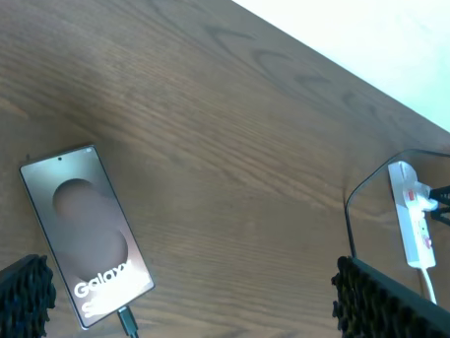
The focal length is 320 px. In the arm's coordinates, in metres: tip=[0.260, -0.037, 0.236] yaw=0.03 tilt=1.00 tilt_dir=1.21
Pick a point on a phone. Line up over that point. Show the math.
Phone: at (95, 249)
Spot straight below the gripper: (59, 296)
Gap right in the image ≈ 0.025 m
Gap up in the image ≈ 0.044 m
Image right, in the arm's axes = (cos(yaw), sin(yaw)) = (cos(0.03), sin(0.03)) = (1.000, 0.030)
Image up, in the arm's axes = (-sin(yaw), cos(yaw)) = (-0.030, 1.000)
Move = gap right × image right + gap up × image up = 0.025 × (1.000, 0.030) + 0.044 × (-0.030, 1.000) = (0.024, 0.045) m
Goal = tip + move = (0.260, -0.037) + (0.024, 0.045) = (0.284, 0.008) m
Distance to move = √(0.024² + 0.045²) = 0.051 m
Already lined up (within 0.02 m)? 0.051 ≥ 0.02, so no
